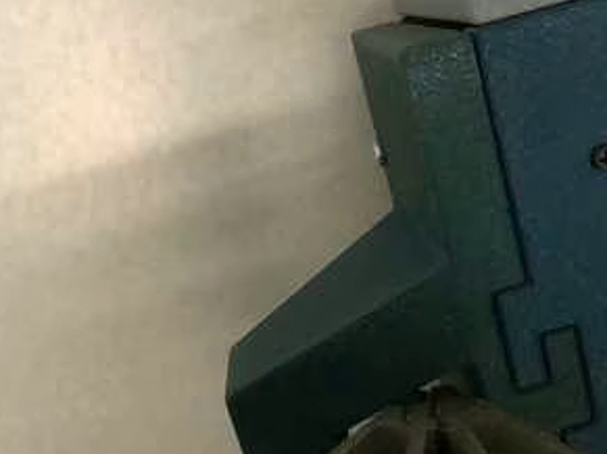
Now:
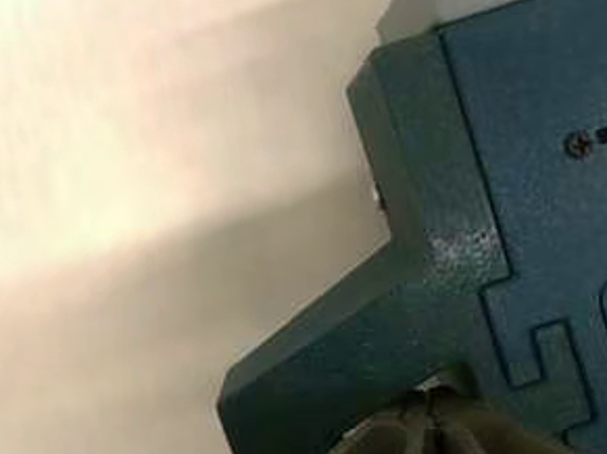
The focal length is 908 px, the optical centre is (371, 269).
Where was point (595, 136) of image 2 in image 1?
moved
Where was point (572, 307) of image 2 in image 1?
moved
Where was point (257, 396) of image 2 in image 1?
moved
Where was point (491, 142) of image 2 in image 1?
moved
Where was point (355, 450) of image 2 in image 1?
on the gripper
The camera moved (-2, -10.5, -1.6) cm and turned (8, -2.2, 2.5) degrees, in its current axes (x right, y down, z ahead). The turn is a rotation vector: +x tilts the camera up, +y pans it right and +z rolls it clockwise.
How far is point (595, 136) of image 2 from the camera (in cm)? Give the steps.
Same point in image 1: it moved, so can't triangulate
Depth ≈ 12.9 cm
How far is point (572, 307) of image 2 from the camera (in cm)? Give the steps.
Same point in image 1: it moved, so can't triangulate
Depth ≈ 13.2 cm
